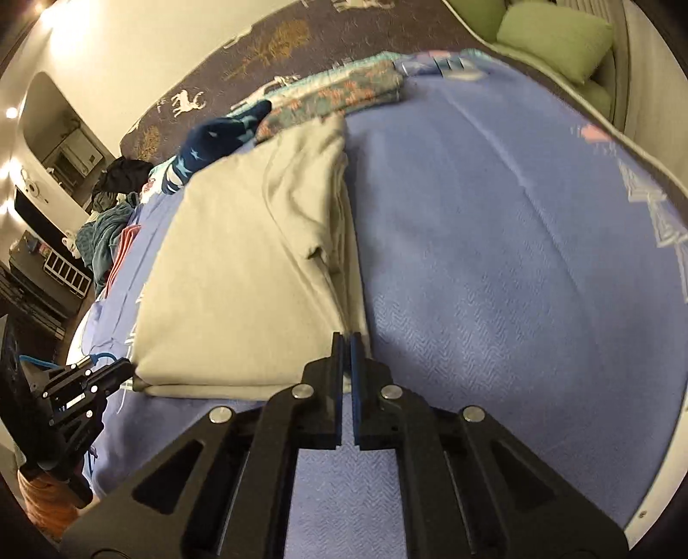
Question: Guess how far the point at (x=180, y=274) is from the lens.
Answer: ~20.6 cm

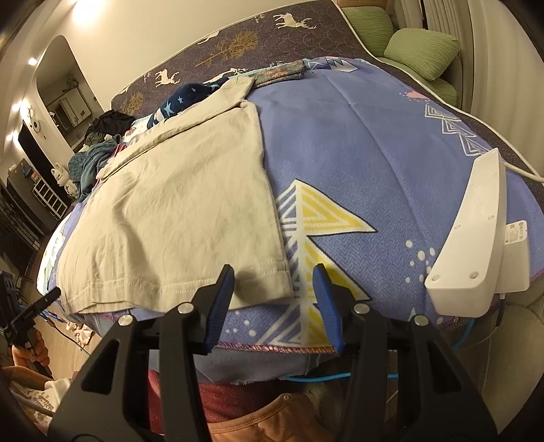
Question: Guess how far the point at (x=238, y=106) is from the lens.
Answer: ~36.3 cm

